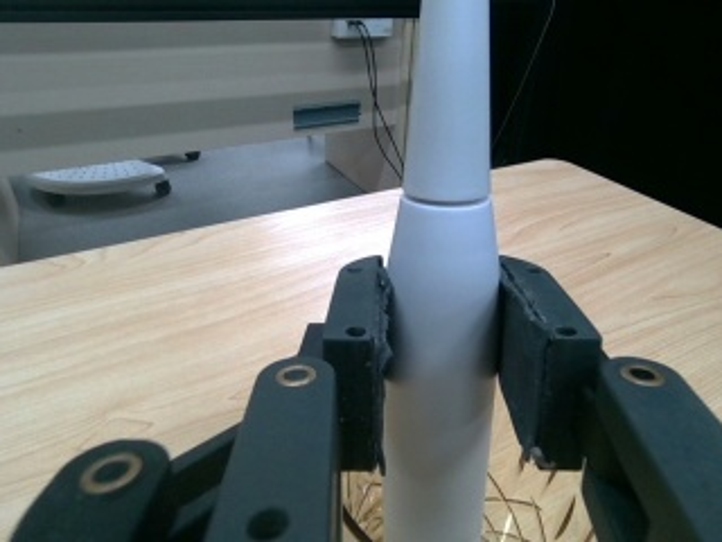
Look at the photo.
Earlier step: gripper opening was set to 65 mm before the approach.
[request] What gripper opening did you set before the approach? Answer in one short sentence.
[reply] I set the gripper opening to 65 mm.
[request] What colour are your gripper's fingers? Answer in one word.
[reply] Black
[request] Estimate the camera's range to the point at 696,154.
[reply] 106.5 centimetres.
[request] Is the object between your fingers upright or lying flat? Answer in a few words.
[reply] It is upright.
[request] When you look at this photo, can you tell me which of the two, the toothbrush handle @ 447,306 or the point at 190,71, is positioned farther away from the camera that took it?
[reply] The point at 190,71.
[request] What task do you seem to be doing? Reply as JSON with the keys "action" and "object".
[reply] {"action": "grasping", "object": "smooth, tapered handle-like item"}
